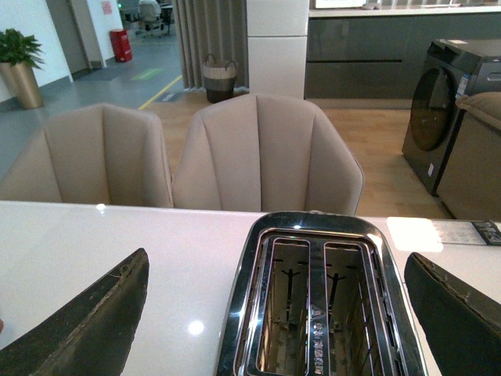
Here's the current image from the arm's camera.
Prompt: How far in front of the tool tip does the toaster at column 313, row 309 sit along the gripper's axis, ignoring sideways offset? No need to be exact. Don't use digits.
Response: Ten centimetres

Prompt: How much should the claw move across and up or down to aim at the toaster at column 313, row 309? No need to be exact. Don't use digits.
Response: Right four centimetres, down fourteen centimetres

